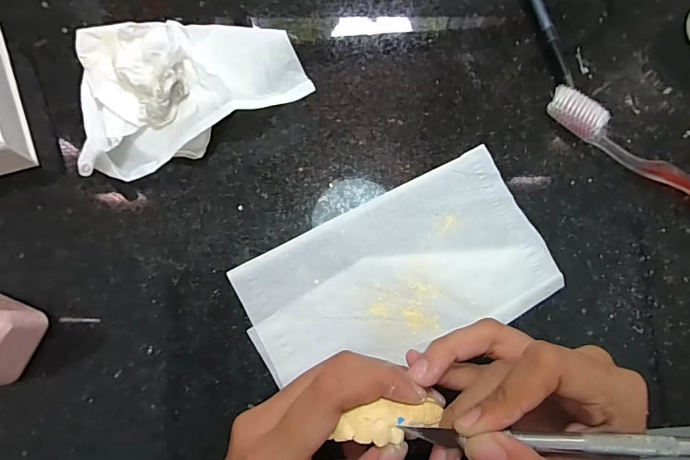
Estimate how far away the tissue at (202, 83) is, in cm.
23.2
